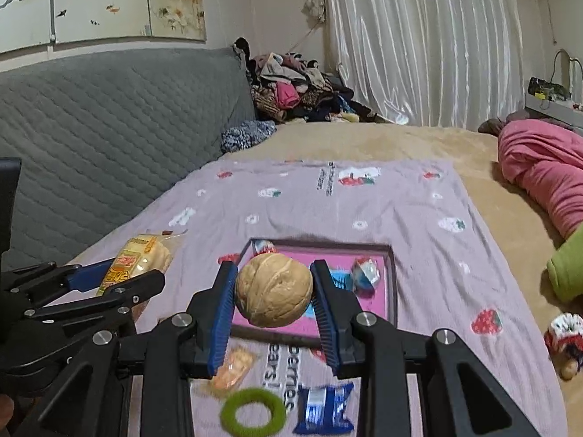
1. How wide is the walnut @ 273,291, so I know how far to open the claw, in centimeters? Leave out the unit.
3.0
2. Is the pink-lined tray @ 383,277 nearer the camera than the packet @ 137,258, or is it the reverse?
packet
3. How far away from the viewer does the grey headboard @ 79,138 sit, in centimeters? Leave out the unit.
65.2
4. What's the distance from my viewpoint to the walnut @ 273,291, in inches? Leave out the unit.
3.7
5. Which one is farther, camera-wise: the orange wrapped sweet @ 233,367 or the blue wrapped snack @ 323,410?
orange wrapped sweet
